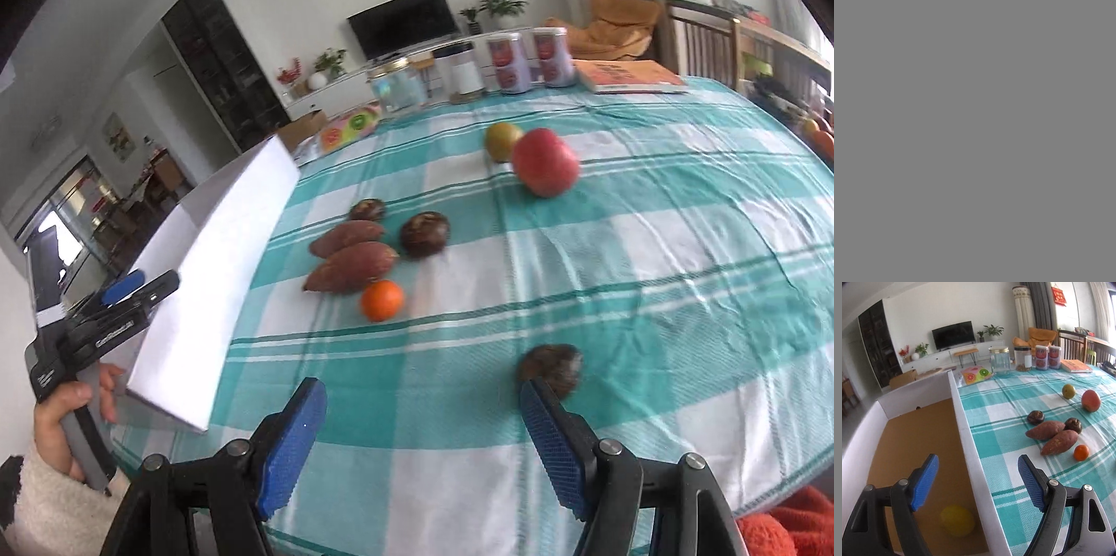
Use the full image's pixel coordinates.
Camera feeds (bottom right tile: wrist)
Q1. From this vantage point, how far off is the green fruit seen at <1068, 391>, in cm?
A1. 33.6 centimeters

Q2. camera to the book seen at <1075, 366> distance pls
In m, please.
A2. 0.527 meters

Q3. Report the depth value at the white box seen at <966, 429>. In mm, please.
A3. 176 millimeters

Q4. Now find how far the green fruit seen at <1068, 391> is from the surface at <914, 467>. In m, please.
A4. 0.475 meters

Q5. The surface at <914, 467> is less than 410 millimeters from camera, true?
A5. yep

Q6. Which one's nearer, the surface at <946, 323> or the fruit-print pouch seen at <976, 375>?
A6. the fruit-print pouch seen at <976, 375>

